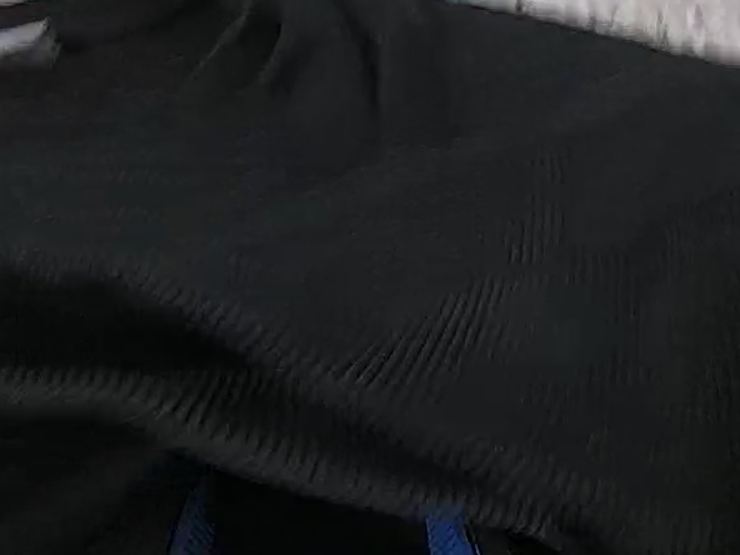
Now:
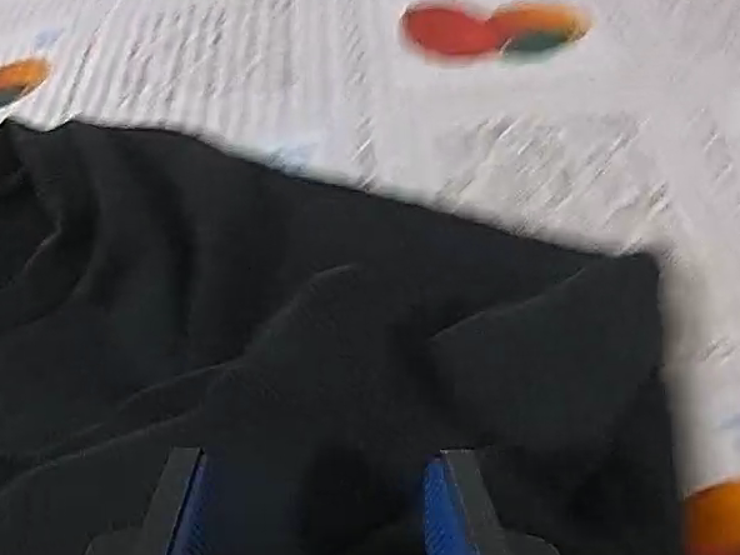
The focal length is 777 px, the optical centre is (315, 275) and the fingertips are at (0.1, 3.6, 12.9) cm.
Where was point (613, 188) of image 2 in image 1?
out of view
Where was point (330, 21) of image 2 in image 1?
out of view
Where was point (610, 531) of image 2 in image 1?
out of view
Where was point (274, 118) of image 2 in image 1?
out of view
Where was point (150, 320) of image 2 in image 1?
[337, 112]
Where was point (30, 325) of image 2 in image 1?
[207, 117]
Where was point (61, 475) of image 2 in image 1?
[246, 251]
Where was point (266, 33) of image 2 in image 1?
out of view
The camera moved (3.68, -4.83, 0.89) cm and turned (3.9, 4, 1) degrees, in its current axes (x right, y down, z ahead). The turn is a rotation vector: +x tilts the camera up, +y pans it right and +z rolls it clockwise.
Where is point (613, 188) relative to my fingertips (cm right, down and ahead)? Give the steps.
Match in image 1: out of view, so can't triangulate
Depth by eye: about 25.2 cm
Right of the camera: about 10.2 cm
Down from the camera: about -3.0 cm
Offset = (right, down, depth) - fingertips = (10.2, -3.0, 25.2) - (0.1, 3.6, 12.9) = (10.1, -6.6, 12.3) cm
Would the fingertips close on that exact spot? no
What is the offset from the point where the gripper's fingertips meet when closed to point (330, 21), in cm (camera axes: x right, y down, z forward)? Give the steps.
Match in image 1: out of view, so can't triangulate
Depth by eye: about 34.1 cm
Right of the camera: about 0.7 cm
Down from the camera: about -11.6 cm
Offset = (right, down, depth) - fingertips = (0.7, -11.6, 34.1) - (0.1, 3.6, 12.9) = (0.6, -15.2, 21.2) cm
Would the fingertips close on that exact spot? no
